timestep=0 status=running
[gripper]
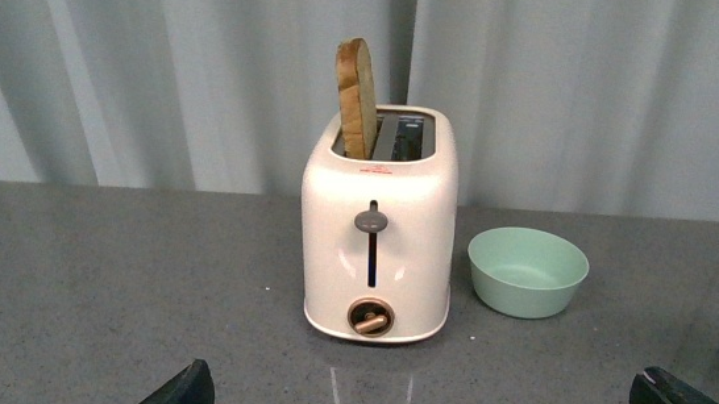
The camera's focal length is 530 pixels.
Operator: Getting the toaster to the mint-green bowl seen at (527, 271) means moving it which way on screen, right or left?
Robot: Right.
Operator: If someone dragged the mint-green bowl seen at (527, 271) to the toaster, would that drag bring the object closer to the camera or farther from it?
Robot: Closer.
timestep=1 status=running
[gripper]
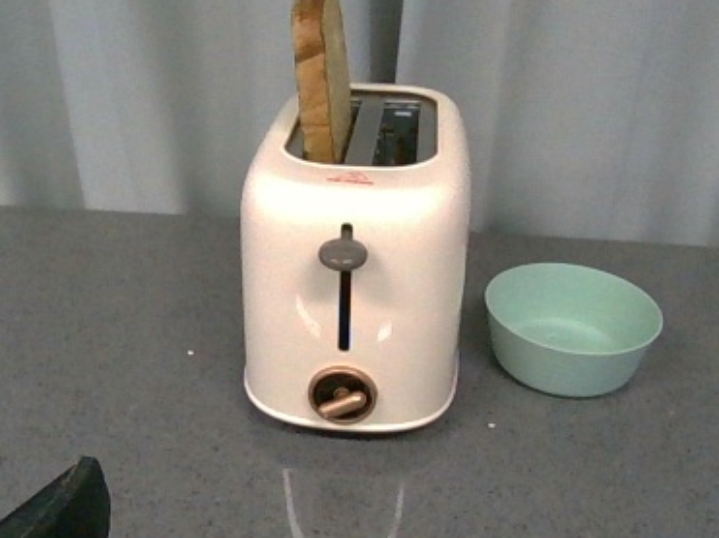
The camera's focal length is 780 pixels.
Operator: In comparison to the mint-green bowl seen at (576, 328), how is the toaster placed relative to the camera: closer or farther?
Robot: Closer.
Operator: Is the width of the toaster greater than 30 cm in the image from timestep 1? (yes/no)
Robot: No.
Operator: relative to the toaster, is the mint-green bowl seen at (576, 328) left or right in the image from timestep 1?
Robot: Right.
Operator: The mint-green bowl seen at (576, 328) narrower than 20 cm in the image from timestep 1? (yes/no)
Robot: Yes.
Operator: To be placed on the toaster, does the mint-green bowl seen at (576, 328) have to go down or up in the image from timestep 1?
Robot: Up.
